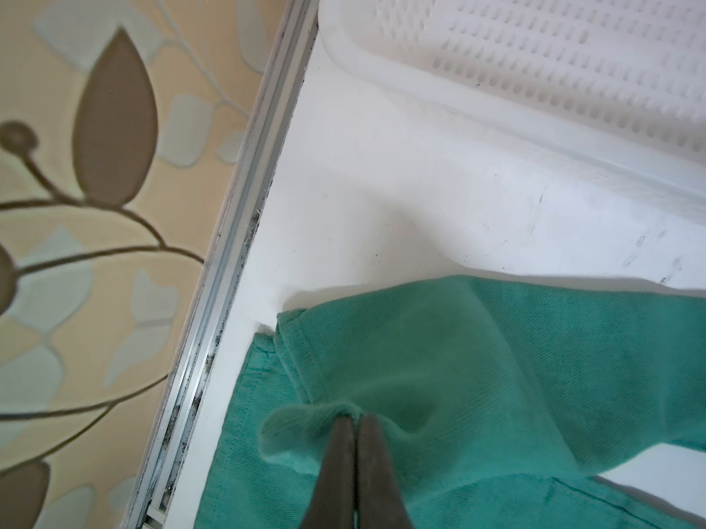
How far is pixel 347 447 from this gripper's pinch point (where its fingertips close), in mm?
18

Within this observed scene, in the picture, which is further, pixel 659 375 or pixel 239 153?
pixel 239 153

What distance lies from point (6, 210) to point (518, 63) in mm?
357

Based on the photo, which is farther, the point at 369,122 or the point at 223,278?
the point at 223,278

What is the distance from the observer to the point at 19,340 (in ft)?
0.634

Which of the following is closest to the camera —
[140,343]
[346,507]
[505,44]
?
[346,507]

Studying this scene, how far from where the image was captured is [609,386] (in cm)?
19.9

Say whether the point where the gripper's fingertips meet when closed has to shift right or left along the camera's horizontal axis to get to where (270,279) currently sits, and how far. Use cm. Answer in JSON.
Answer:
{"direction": "left", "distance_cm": 7.5}

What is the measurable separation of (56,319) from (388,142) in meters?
0.278

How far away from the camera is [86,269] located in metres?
0.219

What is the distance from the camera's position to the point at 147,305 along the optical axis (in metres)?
0.280

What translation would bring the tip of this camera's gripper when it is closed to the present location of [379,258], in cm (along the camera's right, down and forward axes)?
(2.2, -5.5, 15.4)

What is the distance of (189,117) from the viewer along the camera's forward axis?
259 millimetres

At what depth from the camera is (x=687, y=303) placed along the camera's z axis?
0.196m

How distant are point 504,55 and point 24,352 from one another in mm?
405

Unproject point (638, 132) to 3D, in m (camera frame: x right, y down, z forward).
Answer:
(0.210, -0.091, 0.214)

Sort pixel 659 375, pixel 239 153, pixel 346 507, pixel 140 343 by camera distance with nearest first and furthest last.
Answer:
pixel 346 507, pixel 659 375, pixel 140 343, pixel 239 153

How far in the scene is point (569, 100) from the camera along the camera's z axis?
0.225 meters

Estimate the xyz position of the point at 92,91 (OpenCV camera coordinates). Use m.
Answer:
(-0.164, -0.102, 0.188)

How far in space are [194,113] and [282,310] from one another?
0.591ft

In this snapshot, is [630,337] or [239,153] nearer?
[630,337]

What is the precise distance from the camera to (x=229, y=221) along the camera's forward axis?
1.095 ft

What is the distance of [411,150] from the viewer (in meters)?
0.249

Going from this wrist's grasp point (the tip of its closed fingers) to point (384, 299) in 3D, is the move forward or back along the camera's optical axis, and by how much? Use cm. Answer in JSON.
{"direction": "forward", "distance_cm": 14.1}

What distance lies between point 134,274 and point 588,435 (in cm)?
36.7

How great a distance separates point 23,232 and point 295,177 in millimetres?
180

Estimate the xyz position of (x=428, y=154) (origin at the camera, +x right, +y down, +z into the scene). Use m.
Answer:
(0.063, -0.086, 0.246)
